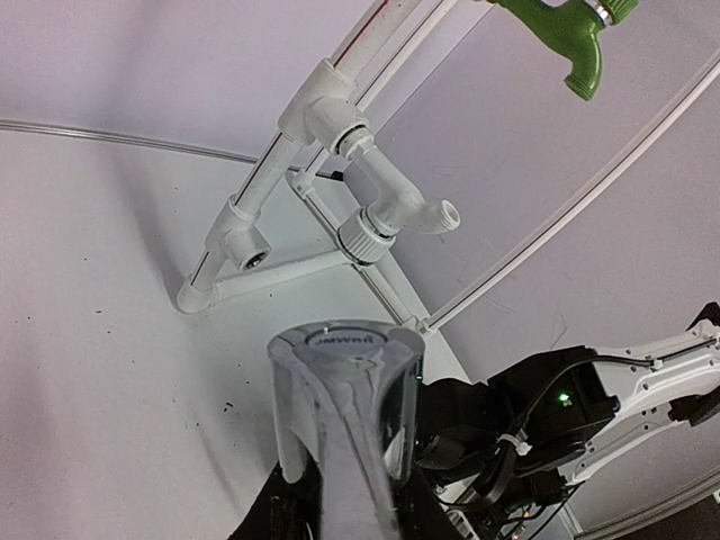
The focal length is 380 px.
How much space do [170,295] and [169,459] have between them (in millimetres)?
197

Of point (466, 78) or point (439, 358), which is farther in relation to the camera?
point (466, 78)

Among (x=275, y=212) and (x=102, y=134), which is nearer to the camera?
(x=102, y=134)

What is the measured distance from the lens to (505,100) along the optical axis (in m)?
0.704

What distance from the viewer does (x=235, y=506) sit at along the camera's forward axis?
1.027 ft

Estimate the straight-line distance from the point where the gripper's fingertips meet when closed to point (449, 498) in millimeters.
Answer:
506

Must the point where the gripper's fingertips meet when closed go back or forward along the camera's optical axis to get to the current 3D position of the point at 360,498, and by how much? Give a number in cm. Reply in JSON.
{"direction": "back", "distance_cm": 3.6}

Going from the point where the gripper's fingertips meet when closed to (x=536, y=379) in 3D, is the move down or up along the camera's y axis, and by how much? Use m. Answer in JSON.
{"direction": "down", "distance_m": 0.036}

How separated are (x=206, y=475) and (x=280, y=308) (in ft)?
0.860

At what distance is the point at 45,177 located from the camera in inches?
15.42

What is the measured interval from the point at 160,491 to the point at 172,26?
0.599 m

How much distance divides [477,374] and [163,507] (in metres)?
0.646

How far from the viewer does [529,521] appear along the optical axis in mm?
496

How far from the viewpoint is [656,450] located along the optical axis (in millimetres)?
497

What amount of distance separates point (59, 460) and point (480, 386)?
360 millimetres

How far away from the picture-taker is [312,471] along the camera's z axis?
0.200 ft

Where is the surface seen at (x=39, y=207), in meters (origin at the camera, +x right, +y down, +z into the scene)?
(-0.384, -0.069, 0.363)

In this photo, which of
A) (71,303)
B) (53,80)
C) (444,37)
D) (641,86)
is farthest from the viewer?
(444,37)

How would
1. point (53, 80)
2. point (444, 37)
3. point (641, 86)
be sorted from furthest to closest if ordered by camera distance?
point (444, 37) > point (641, 86) > point (53, 80)

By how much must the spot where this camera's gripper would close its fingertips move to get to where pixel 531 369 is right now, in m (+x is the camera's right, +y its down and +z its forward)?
(0.140, 0.030, 0.173)

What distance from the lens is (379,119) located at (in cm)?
88.4

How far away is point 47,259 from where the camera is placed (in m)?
0.338

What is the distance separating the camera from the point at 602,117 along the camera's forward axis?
57.2 cm

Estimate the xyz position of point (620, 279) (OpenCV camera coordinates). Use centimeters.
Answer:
(48.2, 2.9, 56.8)

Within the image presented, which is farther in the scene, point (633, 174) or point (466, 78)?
point (466, 78)

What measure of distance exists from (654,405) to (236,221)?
1.353 feet

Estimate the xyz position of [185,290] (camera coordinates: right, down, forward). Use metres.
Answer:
(-0.186, 0.031, 0.403)
